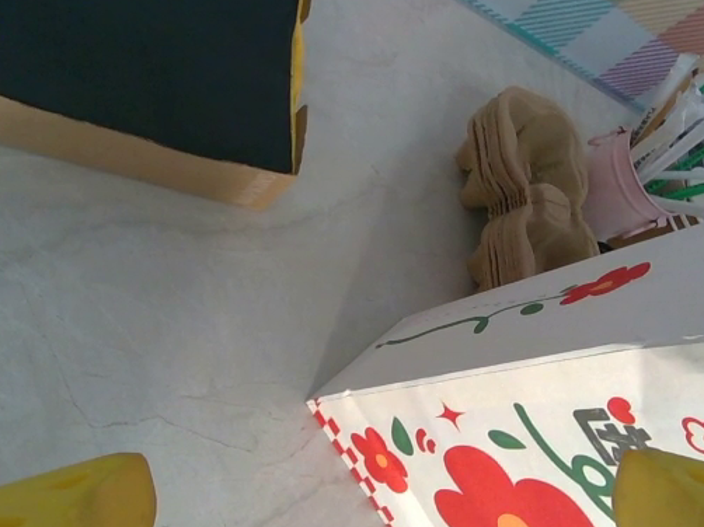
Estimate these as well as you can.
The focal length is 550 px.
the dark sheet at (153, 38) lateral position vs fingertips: 13.8cm to the left
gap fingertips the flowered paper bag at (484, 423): 16.7cm
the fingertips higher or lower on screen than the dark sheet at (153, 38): lower
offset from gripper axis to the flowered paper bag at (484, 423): 4.8cm to the right; 9.9cm down
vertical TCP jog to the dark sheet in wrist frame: 5.4cm up
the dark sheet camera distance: 33.6cm
